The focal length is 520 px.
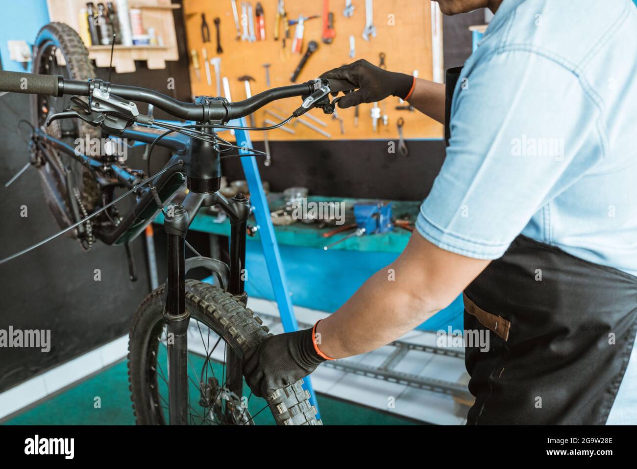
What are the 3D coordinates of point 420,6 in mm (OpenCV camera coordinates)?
(481, -1078, 2461)

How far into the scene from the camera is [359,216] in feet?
7.97

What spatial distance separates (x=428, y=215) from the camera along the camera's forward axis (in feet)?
2.29

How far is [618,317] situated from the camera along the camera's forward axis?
2.71 ft

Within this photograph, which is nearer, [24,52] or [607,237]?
[607,237]

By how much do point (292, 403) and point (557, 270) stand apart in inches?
22.5

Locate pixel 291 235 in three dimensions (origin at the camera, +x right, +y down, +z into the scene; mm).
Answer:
(-134, 6, 2564)

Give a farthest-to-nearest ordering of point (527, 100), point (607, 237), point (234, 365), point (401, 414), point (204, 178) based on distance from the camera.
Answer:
1. point (401, 414)
2. point (234, 365)
3. point (204, 178)
4. point (607, 237)
5. point (527, 100)

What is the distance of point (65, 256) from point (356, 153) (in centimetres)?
164

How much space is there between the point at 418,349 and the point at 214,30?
7.33 feet

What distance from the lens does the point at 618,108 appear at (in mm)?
691

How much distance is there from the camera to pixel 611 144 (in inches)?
27.7

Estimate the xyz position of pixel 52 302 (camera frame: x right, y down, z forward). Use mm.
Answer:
(-1364, 350, 2662)

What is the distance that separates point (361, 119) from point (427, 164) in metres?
0.43

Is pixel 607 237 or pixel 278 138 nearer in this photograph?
pixel 607 237

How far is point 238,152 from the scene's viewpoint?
135cm

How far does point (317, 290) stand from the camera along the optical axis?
325cm

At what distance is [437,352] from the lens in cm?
273

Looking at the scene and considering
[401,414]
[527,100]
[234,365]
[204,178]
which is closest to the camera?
[527,100]

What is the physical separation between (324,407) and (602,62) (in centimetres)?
206

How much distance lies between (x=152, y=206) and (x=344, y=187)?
1740 mm

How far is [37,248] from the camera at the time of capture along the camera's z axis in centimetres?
252

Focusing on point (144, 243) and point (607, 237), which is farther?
point (144, 243)
